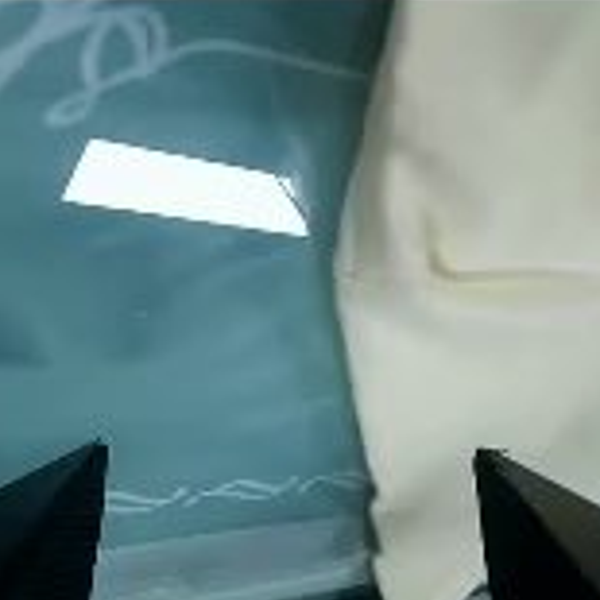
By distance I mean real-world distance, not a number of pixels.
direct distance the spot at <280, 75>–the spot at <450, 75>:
3 cm
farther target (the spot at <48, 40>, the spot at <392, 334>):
The spot at <392, 334>
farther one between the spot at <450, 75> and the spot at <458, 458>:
The spot at <458, 458>
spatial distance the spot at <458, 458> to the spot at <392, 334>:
8 cm
